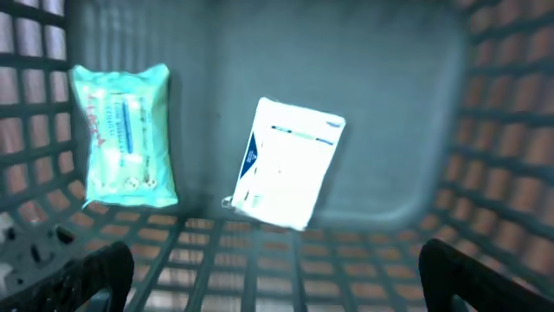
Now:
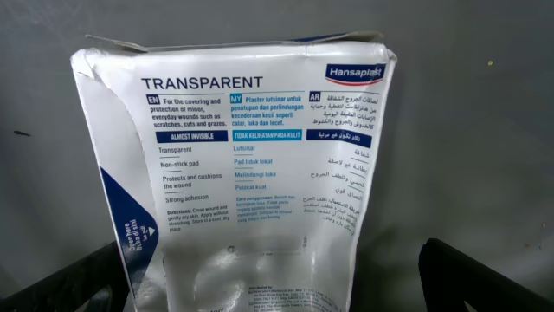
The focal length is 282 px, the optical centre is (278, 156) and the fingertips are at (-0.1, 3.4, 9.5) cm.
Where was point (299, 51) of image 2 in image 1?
[318, 116]
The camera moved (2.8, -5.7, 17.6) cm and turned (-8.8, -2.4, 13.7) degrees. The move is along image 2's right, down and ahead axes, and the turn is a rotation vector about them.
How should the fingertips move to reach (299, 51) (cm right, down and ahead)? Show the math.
Same point in image 1: (318, 116)
Lens distortion: small, but the parallax is too slight for a reliable depth
Depth ≈ 7.8 cm
Right of the camera = (x - centre x) × depth / focal length = (299 - 278) × 7.8 / 282 = 0.6 cm
Down from the camera = (y - centre y) × depth / focal length = (51 - 156) × 7.8 / 282 = -2.9 cm
From the fingertips = (right, down, depth) - fingertips = (0.6, -2.9, 7.8) - (-0.1, 3.4, 9.5) = (0.7, -6.3, -1.7) cm
Is that point where the fingertips would close? no
